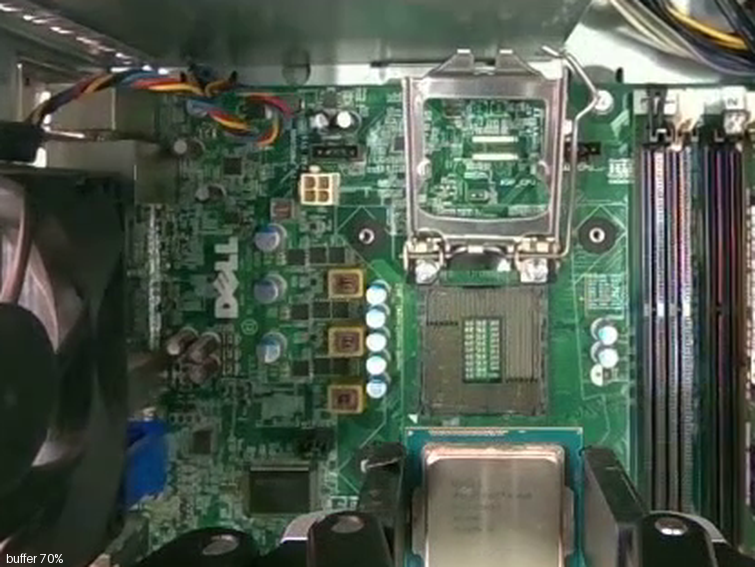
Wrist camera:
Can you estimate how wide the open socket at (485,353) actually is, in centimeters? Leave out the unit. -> 4.2
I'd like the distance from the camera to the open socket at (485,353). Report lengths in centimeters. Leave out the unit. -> 23.3
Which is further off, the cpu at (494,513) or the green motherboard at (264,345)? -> green motherboard
